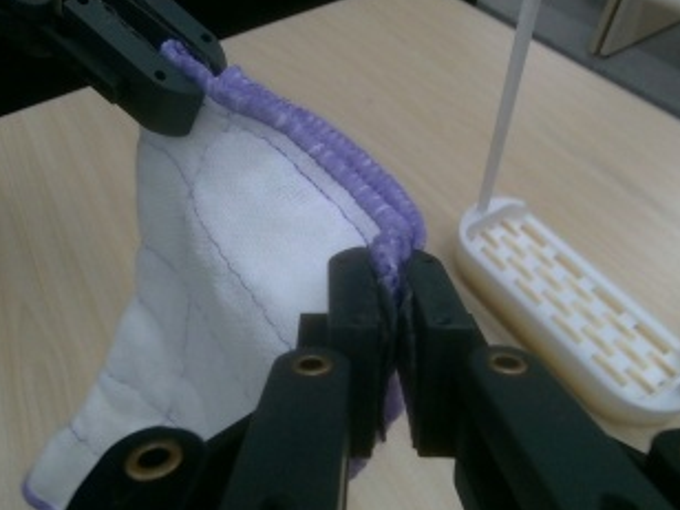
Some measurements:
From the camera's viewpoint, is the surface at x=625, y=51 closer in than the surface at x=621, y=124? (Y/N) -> N
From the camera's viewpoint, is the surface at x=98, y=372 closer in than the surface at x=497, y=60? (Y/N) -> Y
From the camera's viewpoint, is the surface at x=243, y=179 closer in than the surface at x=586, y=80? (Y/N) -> Y
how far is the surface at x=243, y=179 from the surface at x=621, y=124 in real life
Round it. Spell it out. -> Forty-two centimetres
